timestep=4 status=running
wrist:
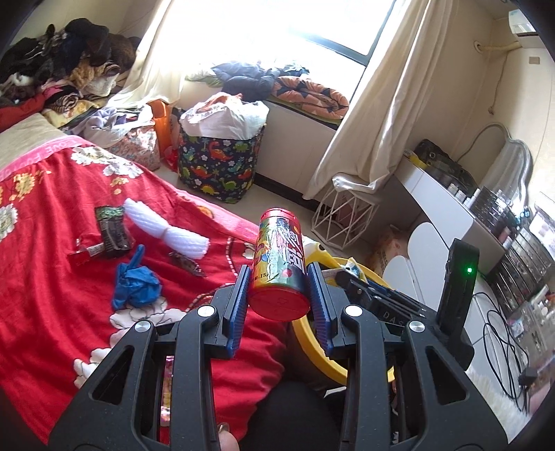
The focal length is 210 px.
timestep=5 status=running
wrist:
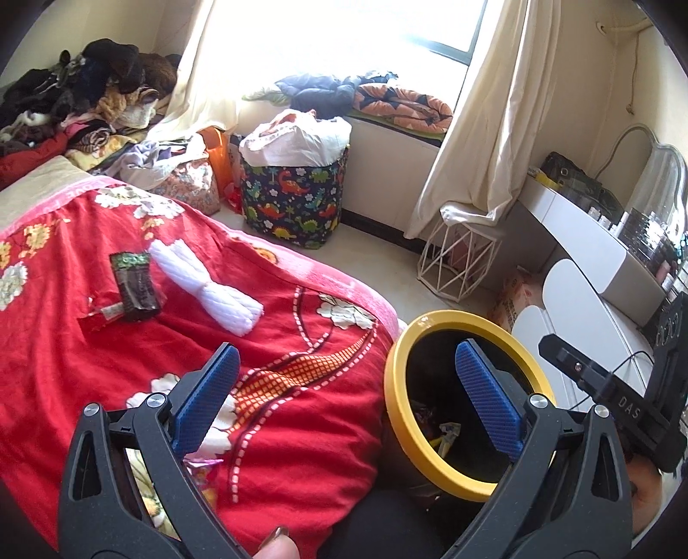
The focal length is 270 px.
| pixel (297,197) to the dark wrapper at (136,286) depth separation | 91.8 centimeters. |
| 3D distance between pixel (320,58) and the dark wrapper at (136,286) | 178.3 centimeters. |
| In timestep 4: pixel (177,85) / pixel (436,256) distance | 191.1 centimeters. |
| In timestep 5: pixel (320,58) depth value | 129.6 centimeters. |
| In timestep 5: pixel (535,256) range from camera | 125.4 centimeters. |
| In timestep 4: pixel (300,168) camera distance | 153.4 centimeters. |
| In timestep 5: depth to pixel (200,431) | 7.0 centimeters. |
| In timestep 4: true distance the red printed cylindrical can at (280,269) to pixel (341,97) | 147.7 centimeters. |
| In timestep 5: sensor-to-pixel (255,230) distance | 132.5 centimeters. |
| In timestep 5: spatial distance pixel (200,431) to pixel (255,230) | 135.2 centimeters. |
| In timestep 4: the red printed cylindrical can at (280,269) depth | 11.3 centimeters. |
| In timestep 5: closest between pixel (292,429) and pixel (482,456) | Pixel (292,429). |
